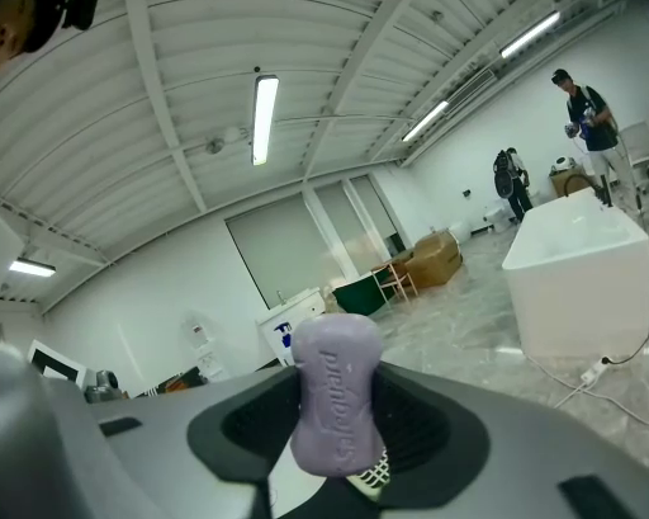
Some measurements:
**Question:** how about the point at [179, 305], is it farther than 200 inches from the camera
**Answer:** no

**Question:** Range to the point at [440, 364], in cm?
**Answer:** 106.8 centimetres.

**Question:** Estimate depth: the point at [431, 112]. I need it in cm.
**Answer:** The point at [431, 112] sits about 250.7 centimetres away.

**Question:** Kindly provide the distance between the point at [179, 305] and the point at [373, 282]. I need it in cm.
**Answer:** It's about 285.3 centimetres.

